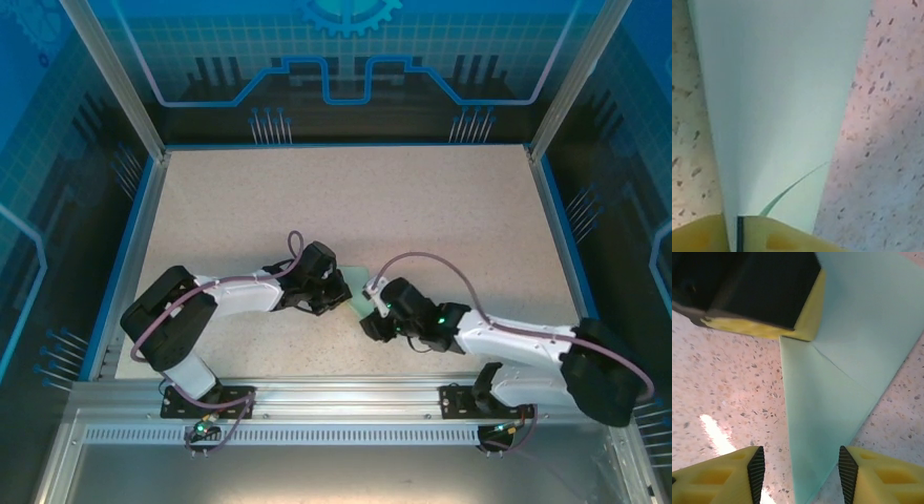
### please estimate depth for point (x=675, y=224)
That's 0.128 m.

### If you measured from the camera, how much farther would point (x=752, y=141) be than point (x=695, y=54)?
Approximately 0.027 m.

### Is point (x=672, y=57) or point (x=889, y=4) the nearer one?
That's point (x=672, y=57).

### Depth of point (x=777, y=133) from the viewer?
Point (x=777, y=133) sits about 0.141 m away.

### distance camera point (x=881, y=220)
0.218 m or so.

